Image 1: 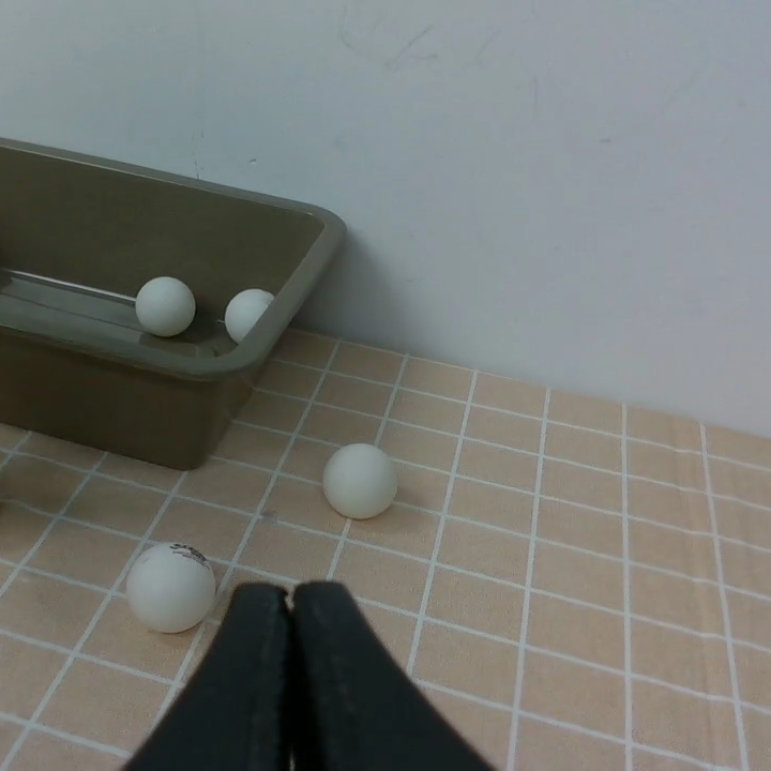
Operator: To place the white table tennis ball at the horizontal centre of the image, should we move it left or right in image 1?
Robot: right
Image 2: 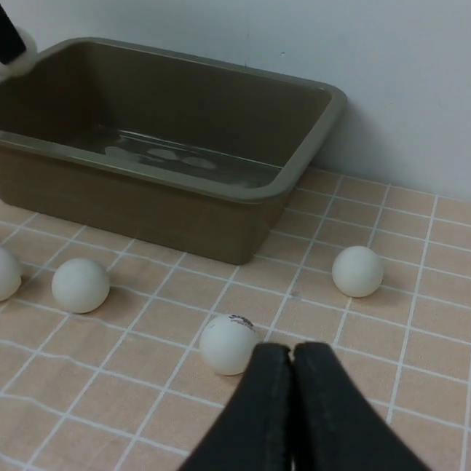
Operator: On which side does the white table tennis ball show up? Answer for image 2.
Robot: right
